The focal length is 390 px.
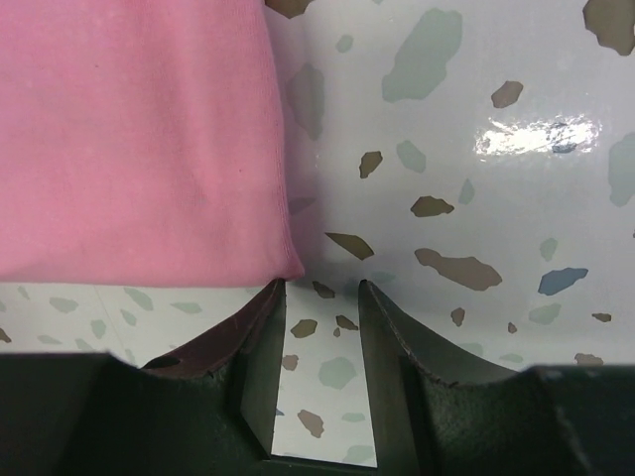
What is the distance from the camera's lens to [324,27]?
4.39 inches

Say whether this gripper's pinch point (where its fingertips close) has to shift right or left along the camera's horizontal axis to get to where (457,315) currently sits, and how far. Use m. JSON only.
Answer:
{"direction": "right", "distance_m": 0.052}

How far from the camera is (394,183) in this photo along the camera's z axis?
129mm

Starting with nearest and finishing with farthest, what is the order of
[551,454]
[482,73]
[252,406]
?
[551,454]
[252,406]
[482,73]

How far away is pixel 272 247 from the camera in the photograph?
146 millimetres

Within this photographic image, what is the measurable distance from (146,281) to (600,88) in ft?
0.570

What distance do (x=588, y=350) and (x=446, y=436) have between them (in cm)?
12.0

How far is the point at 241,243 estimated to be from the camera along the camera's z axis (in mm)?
148

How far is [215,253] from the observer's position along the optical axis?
152mm

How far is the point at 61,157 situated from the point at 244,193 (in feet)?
0.240

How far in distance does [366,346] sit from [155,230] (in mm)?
93

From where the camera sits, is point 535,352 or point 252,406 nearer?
point 252,406

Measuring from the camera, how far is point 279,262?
0.490ft

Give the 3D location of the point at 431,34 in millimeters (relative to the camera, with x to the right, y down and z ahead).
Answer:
(29, -58, 107)

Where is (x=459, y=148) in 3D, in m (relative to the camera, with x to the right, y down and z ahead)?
(0.041, -0.029, 0.119)

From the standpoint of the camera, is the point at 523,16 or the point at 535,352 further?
the point at 535,352

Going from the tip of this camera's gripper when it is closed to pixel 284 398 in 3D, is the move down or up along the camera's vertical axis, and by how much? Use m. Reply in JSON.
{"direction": "down", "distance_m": 0.058}

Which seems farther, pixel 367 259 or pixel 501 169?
pixel 367 259

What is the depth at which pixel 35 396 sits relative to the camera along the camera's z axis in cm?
3.2

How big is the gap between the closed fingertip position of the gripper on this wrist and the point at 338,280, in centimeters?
0.8

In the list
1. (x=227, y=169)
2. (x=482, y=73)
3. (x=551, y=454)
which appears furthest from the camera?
(x=227, y=169)

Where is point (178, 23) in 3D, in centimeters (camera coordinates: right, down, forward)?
(-4.4, -6.5, 11.4)

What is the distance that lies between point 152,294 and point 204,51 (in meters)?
0.111

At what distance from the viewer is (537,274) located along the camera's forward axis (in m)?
0.133

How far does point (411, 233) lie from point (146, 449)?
109 millimetres

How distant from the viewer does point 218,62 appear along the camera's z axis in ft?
0.384

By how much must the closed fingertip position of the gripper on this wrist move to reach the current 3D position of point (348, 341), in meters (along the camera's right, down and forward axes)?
(0.011, 0.024, 0.017)
